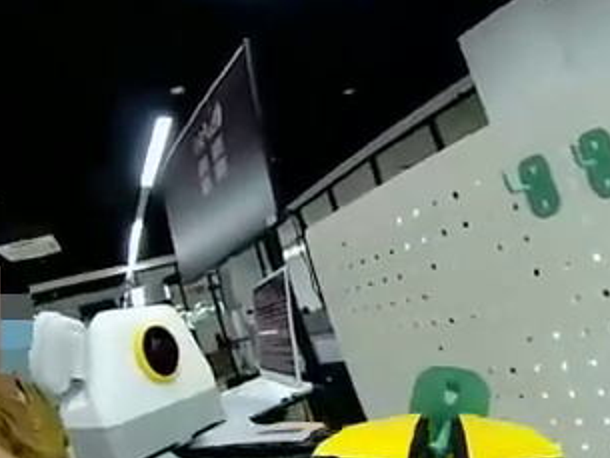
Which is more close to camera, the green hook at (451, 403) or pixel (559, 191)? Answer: I'd say the green hook at (451, 403).
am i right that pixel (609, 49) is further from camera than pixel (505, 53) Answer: no
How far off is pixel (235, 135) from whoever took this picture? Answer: Close to 80.1 centimetres.
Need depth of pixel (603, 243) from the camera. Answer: Somewhere near 22.2 centimetres.
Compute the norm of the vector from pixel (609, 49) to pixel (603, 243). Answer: It comes to 272.1 centimetres.
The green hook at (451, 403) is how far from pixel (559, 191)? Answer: It comes to 19.8 centimetres.
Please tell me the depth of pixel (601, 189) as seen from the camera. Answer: Depth: 21.7 centimetres.
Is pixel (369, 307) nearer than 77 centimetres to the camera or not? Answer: yes
